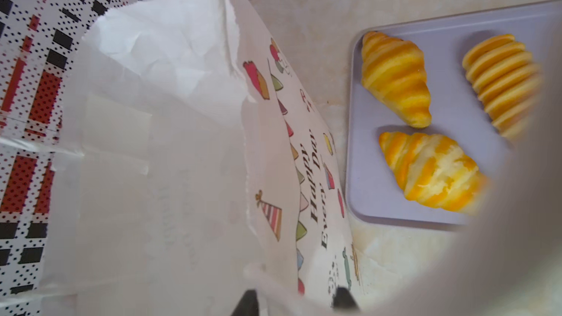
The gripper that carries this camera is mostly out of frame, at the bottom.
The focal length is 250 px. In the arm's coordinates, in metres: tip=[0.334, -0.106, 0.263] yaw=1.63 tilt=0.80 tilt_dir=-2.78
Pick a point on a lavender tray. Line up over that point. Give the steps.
Lavender tray: pixel (362, 187)
Spot straight below the gripper: (293, 301)
Error right in the picture ≈ 0.021 m
Error up in the picture ≈ 0.083 m
Picture right, in the arm's axes = (cos(yaw), sin(yaw)) = (cos(1.63), sin(1.63)) = (-0.059, 0.998)
Picture up, in the arm's axes = (-sin(yaw), cos(yaw)) = (-0.998, -0.059)
Move = error right × picture right + error up × picture up = 0.021 × (-0.059, 0.998) + 0.083 × (-0.998, -0.059) = (-0.084, 0.016) m
Goal = tip + move = (0.334, -0.106) + (-0.084, 0.016) = (0.250, -0.090) m
Length of the move = √((-0.084)² + 0.016²) = 0.086 m
Lined up already (within 0.02 m)? 0.086 ≥ 0.02, so no
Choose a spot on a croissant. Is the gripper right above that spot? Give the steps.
Croissant: pixel (397, 78)
Spot straight below the gripper: (293, 301)
Error right in the picture ≈ 0.075 m
Error up in the picture ≈ 0.202 m
Picture right, in the arm's axes = (cos(yaw), sin(yaw)) = (cos(1.63), sin(1.63)) = (-0.059, 0.998)
Picture up, in the arm's axes = (-sin(yaw), cos(yaw)) = (-0.998, -0.059)
Move = error right × picture right + error up × picture up = 0.075 × (-0.059, 0.998) + 0.202 × (-0.998, -0.059) = (-0.206, 0.063) m
Goal = tip + move = (0.334, -0.106) + (-0.206, 0.063) = (0.128, -0.043) m
Length of the move = √((-0.206)² + 0.063²) = 0.215 m
Lined up (within 0.02 m)? 0.215 ≥ 0.02, so no
